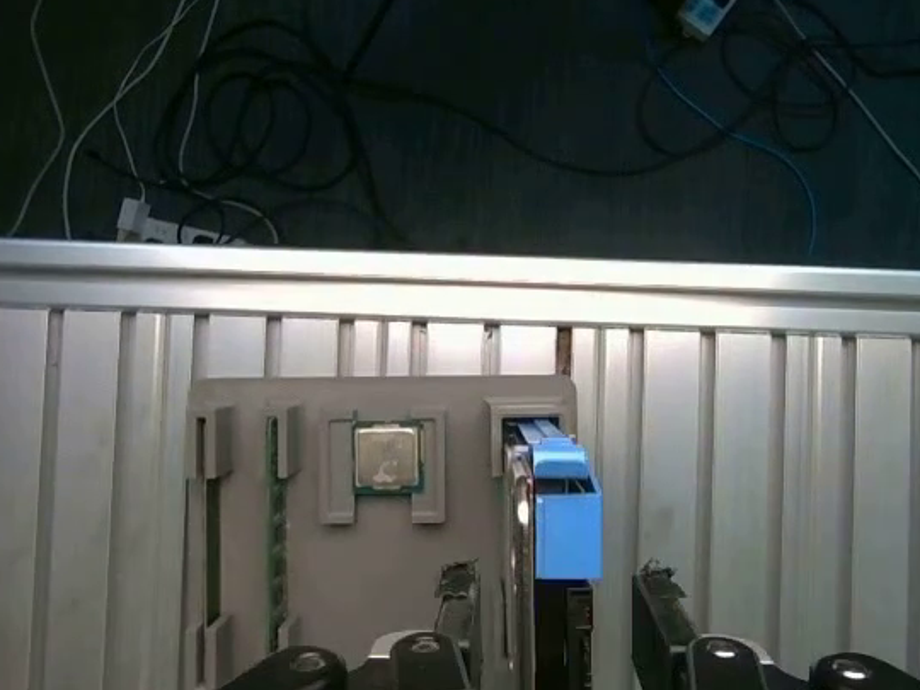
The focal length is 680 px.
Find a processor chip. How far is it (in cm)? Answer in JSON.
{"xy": [387, 455], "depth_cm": 34.6}
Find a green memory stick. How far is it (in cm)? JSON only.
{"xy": [275, 513], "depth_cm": 33.7}
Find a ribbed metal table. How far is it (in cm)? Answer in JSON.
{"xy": [835, 462], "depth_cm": 37.1}
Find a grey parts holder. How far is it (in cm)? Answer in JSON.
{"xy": [310, 402], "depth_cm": 35.7}
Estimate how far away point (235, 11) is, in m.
1.210
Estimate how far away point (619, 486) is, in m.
0.367
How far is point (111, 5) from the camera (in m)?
1.222
